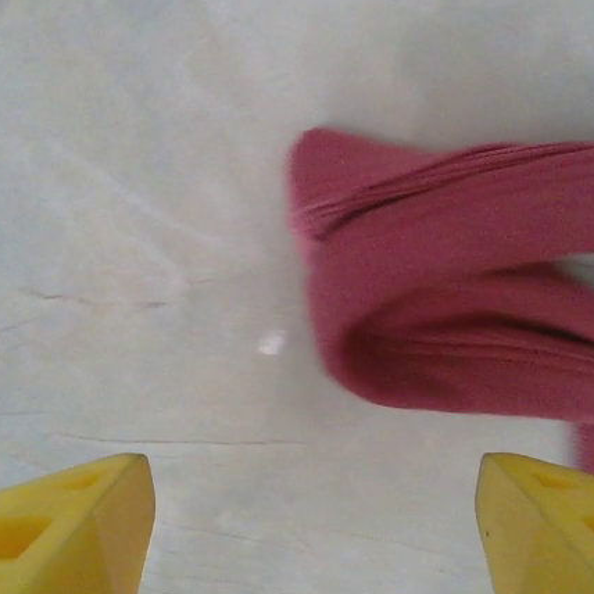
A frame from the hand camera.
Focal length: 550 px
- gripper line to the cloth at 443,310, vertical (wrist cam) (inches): up by 0.3
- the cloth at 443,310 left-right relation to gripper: right
